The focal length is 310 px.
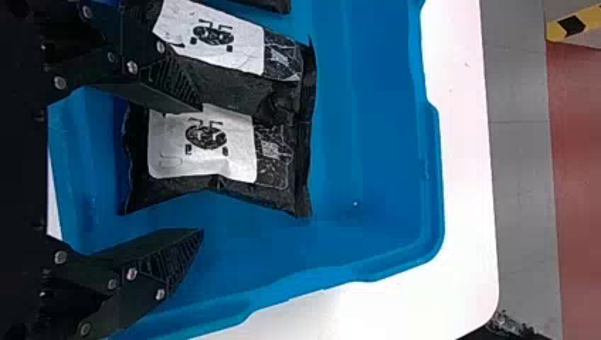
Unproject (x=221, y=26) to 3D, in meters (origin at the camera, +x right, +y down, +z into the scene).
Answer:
(-0.054, -0.093, 0.200)

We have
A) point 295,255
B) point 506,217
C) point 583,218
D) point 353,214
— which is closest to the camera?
point 295,255

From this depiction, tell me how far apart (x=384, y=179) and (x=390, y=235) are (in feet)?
0.159

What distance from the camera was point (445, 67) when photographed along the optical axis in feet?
1.145

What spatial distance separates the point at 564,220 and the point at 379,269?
232.3 cm

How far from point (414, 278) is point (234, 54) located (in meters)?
0.278

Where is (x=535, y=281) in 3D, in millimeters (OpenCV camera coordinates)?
(1324, 648, 1753)

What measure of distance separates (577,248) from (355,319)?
95.51 inches

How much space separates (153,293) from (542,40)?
7.777 feet

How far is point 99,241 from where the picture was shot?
180 millimetres

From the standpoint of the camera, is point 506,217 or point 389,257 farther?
point 506,217

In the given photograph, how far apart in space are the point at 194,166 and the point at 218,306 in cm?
8.0

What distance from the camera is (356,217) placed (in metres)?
0.283

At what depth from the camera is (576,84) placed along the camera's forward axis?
1980 mm

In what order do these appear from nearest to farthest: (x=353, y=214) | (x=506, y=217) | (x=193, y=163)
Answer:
1. (x=193, y=163)
2. (x=353, y=214)
3. (x=506, y=217)

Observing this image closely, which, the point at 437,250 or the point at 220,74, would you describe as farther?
the point at 437,250

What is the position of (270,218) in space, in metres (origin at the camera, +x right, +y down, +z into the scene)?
(-0.029, 0.041, 0.253)

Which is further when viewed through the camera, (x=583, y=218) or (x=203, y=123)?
(x=583, y=218)

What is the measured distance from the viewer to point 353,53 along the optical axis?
282mm

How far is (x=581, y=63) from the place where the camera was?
201.5 centimetres

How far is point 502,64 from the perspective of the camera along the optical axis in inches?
63.87

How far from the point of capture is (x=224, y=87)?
18.9cm

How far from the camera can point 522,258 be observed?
169.6cm
